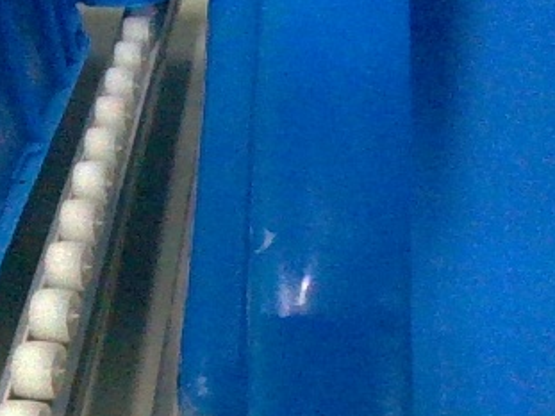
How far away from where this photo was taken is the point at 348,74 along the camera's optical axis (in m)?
0.07

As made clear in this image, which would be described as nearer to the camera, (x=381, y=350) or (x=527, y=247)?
(x=381, y=350)

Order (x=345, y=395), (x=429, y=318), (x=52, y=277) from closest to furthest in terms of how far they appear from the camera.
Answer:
1. (x=345, y=395)
2. (x=429, y=318)
3. (x=52, y=277)

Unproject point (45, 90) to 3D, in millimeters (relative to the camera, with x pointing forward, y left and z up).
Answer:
(470, 150, 76)

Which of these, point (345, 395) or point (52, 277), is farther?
point (52, 277)

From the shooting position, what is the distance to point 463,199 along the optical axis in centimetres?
24.0

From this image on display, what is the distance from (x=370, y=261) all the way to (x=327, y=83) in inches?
0.70

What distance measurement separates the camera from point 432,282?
23.0cm

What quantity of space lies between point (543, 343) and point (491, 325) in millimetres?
17

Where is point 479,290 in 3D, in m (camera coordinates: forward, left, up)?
(0.231, -0.063, -0.026)

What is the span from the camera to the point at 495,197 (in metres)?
0.24

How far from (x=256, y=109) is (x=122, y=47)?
0.51m

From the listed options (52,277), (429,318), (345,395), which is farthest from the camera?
(52,277)

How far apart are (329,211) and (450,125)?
0.19 m

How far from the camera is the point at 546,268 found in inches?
9.25

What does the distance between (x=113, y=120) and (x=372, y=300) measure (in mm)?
462

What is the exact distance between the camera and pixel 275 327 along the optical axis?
63mm

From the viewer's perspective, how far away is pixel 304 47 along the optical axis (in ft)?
0.24

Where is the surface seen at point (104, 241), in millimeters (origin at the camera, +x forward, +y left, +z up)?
(430, 104, -20)

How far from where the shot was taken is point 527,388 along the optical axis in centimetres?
22.2

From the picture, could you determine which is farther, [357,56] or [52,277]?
[52,277]

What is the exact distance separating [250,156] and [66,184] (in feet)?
1.36

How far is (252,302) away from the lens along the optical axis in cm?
6.4
